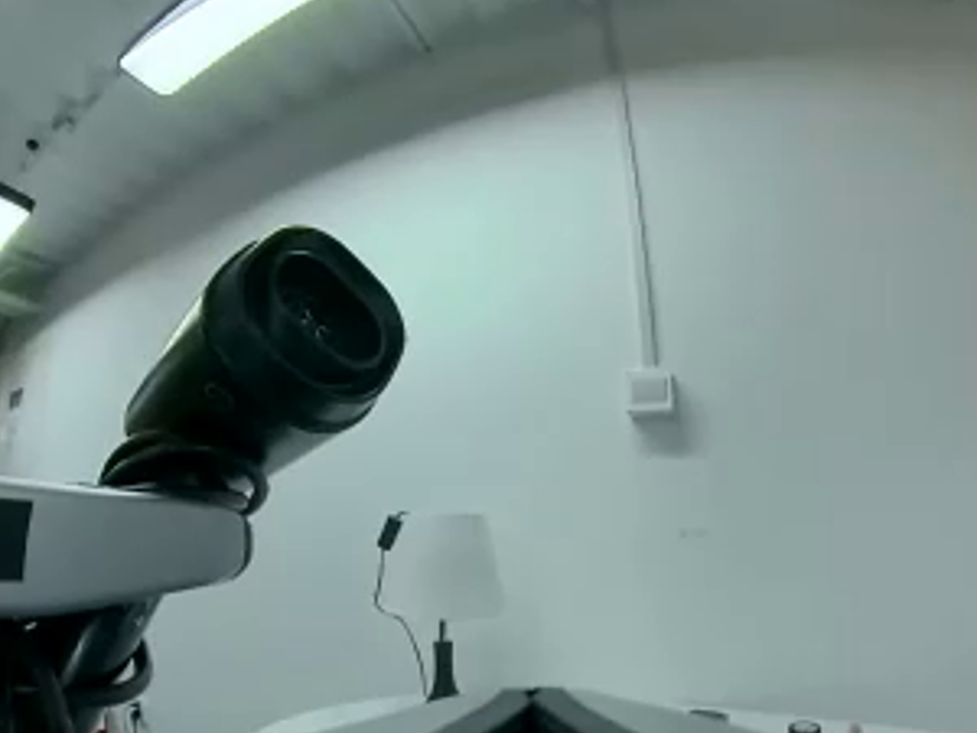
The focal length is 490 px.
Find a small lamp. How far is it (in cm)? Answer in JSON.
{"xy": [444, 574], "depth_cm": 76.0}
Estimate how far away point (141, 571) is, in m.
0.102
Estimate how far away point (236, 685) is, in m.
1.200
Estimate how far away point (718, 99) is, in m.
0.988
